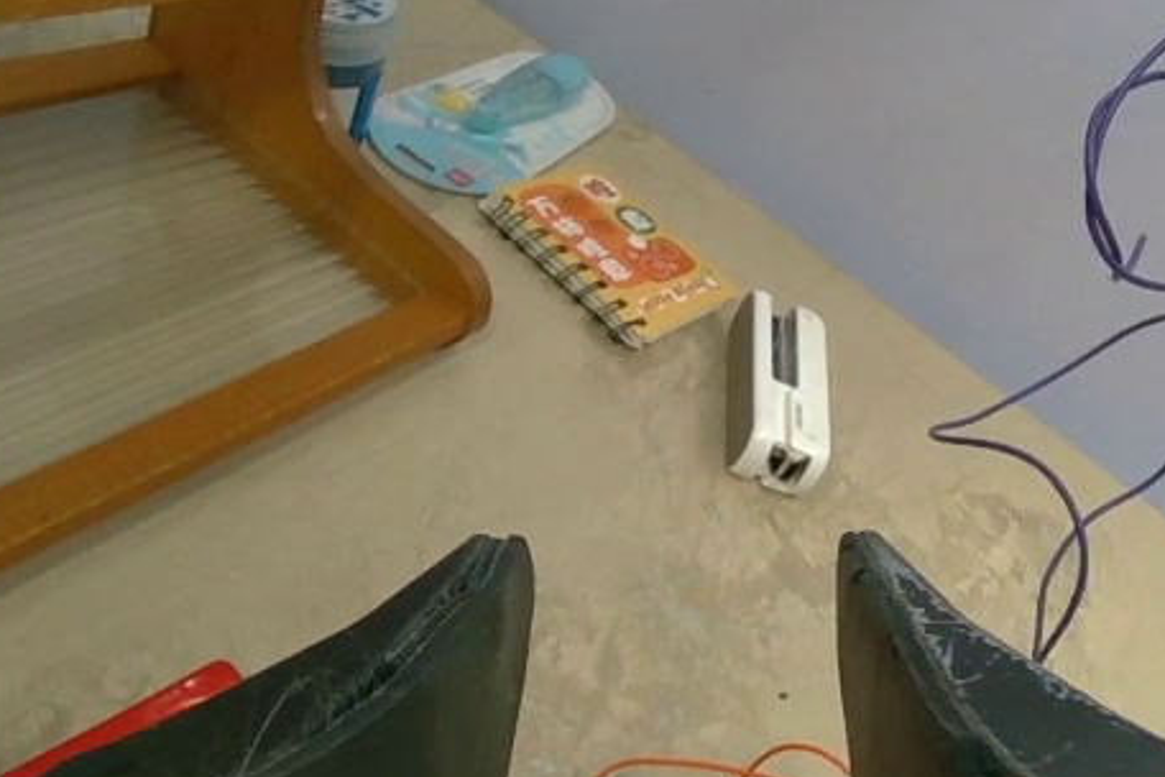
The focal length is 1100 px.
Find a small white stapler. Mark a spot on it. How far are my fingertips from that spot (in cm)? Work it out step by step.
Where the fingertips would meet: at (678, 559), depth ≈ 14.8 cm
Small white stapler: at (777, 343), depth ≈ 50.5 cm
Ahead = object depth - fingertip depth = 50.5 - 14.8 = 35.7 cm
Right of the fingertips ≈ 2.7 cm
Down from the fingertips ≈ -3.9 cm
Distance = √(ahead² + right² + down²) = √(35.7² + 2.7² + (-3.9)²) = 36.0 cm
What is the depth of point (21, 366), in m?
0.347
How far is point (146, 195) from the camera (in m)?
0.421
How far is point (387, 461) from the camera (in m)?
0.387
